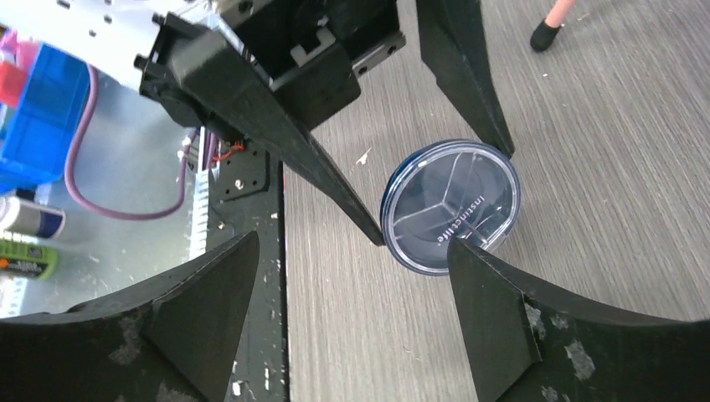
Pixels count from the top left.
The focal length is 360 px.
Question: what depth is the lid at pixel <450, 205> at
In inches, please.
Answer: 7.3

Question: what depth is pixel <317, 236> at
In inches, please.
Answer: 14.7

Question: what depth is the black strip at pixel <266, 322> at
In inches, please.
Answer: 14.3

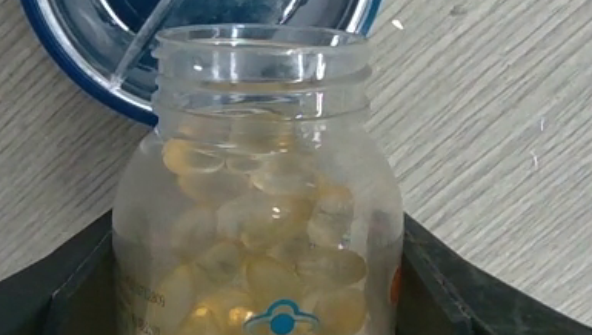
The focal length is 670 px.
Question: what depth is pixel <471, 301> at
In inches, please.
Answer: 3.6

Question: what depth is pixel <309, 79> at
In inches, please.
Answer: 3.8

Question: what depth is the pills at pixel <252, 277> at
In inches, please.
Answer: 3.8

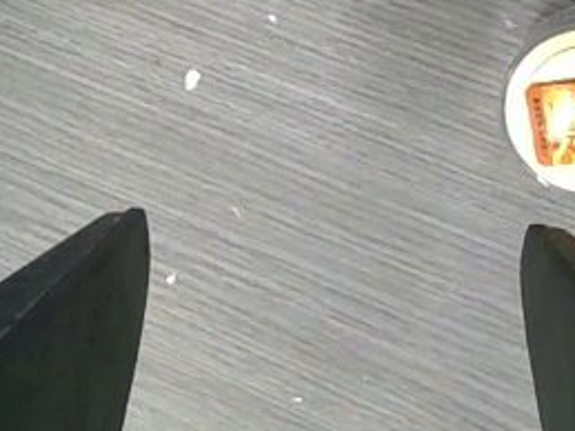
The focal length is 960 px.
Question: what depth is pixel <276, 252> at
In inches, please.
Answer: 10.2

Question: what depth is pixel <400, 105> at
In inches, please.
Answer: 8.9

Question: what depth is pixel <538, 187> at
In inches, please.
Answer: 8.7

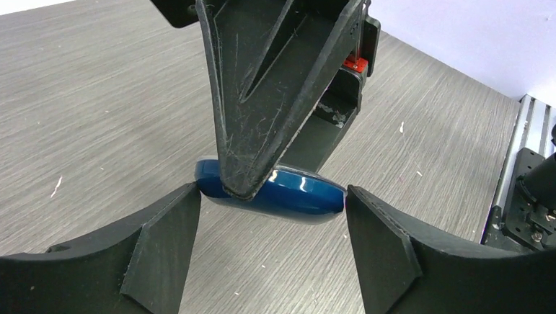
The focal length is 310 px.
Question: what depth is the white fleck at pixel <56, 187> at
In inches, please.
Answer: 11.8

Question: what depth is pixel <27, 105> at
In inches, please.
Answer: 14.0

Question: what depth is pixel <320, 88> at
In inches, please.
Answer: 4.5

